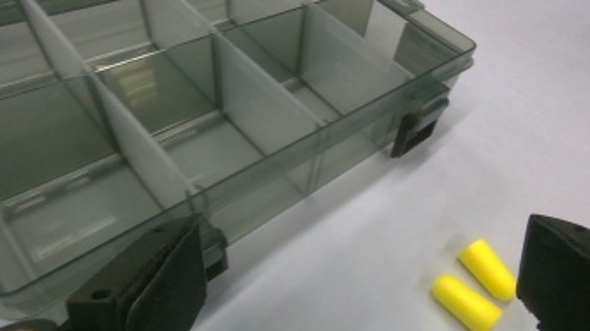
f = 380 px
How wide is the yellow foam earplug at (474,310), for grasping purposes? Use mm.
approx. 11 millimetres
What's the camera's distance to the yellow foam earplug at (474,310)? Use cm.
approx. 13.4 centimetres
